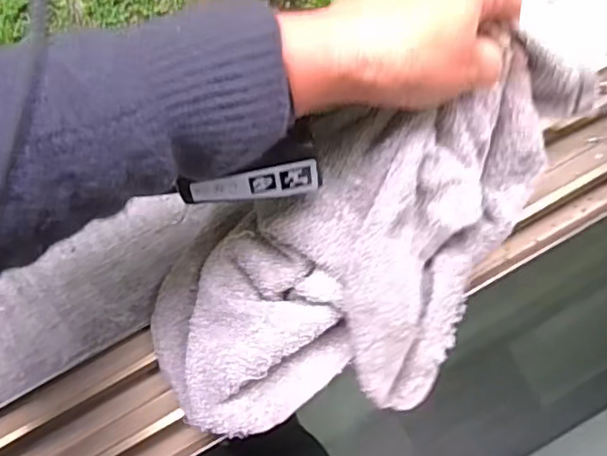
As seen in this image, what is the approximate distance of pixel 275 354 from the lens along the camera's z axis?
307 millimetres

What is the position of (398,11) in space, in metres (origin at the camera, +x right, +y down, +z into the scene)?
(0.040, -0.093, 0.247)

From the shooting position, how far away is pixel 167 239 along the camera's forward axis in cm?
35.6

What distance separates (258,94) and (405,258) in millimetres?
129

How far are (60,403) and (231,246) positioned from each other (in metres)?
0.14

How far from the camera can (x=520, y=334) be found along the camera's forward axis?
130.8 centimetres

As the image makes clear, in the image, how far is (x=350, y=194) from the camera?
0.30m

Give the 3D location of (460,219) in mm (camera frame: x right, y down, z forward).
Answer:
(74, -5, 295)

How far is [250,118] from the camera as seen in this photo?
219 millimetres

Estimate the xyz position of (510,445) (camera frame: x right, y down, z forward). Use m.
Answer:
(0.404, 0.433, 1.287)

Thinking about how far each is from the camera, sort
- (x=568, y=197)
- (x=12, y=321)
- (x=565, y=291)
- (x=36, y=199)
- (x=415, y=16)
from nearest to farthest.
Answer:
(x=36, y=199) → (x=415, y=16) → (x=12, y=321) → (x=568, y=197) → (x=565, y=291)

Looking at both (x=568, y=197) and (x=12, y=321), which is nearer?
(x=12, y=321)

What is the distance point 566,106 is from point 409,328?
159 mm

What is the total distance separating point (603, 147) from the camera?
15.17 inches

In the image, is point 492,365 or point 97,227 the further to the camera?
point 492,365

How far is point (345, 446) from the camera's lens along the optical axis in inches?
54.50

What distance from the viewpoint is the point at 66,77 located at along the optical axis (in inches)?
7.47

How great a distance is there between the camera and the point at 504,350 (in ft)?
4.33

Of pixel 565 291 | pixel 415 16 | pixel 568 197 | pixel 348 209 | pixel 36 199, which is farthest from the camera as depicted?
pixel 565 291

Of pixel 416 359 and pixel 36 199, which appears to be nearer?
pixel 36 199

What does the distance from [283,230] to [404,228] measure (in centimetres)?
6.2

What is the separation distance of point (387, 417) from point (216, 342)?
1132 millimetres

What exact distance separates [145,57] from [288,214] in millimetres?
129
